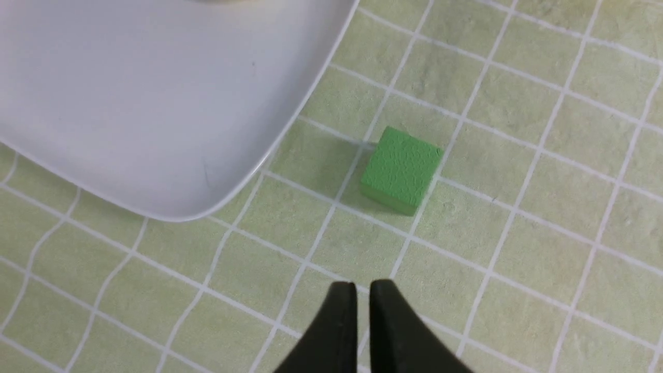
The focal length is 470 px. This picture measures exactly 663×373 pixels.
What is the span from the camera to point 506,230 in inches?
10.34

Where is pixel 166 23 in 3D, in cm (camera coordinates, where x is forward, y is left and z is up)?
(30.3, 10.5, 10.9)

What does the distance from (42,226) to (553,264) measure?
297mm

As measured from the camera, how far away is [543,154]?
27.0 centimetres

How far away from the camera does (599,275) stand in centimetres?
25.4

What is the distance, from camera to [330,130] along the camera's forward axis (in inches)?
11.09

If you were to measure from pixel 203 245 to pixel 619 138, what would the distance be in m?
0.246

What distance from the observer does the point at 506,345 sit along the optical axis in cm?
25.0

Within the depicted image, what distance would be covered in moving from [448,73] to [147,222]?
0.200 metres

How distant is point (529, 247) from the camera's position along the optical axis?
26.0 cm

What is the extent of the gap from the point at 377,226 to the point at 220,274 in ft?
0.308

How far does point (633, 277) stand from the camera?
0.830 feet

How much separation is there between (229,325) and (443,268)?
0.124 metres

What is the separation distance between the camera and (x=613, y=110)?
27.3cm

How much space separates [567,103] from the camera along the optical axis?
0.903 ft

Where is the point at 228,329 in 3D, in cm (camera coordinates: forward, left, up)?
(26.3, 5.7, -7.7)

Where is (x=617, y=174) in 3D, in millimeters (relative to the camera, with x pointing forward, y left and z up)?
(265, -162, 10)

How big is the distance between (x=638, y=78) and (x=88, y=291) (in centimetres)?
34.4
